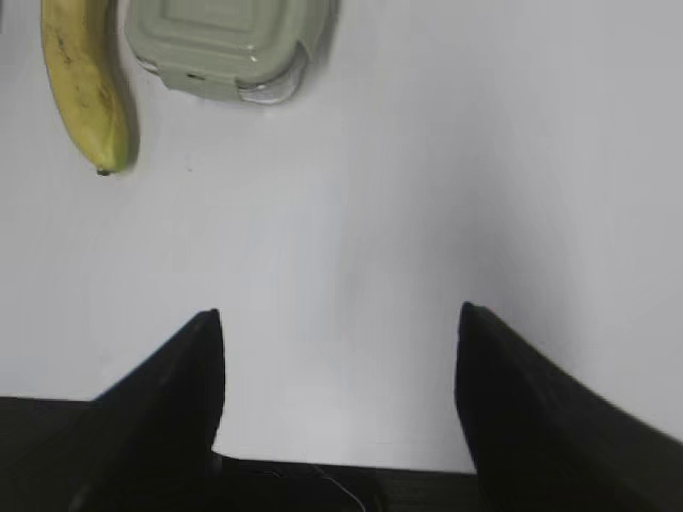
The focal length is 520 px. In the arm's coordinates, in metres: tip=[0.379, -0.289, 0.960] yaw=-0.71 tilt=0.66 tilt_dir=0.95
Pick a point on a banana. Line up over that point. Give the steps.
Banana: pixel (85, 85)
Where the gripper would land: (357, 353)
Error right in the image ≈ -0.159 m
Error up in the image ≈ 0.159 m
Image right, in the arm's axes = (cos(yaw), sin(yaw)) = (cos(-0.71), sin(-0.71)) = (0.758, -0.652)
Image up, in the arm's axes = (-sin(yaw), cos(yaw)) = (0.652, 0.758)
Move = error right · image right + error up · image up = -0.159 · (0.758, -0.652) + 0.159 · (0.652, 0.758) = (-0.017, 0.224) m
Goal = tip + move = (0.379, -0.289) + (-0.017, 0.224) = (0.362, -0.065) m
Length of the move = √((-0.017)² + 0.224²) = 0.225 m
Already lined up (within 0.02 m)? 0.225 ≥ 0.02, so no
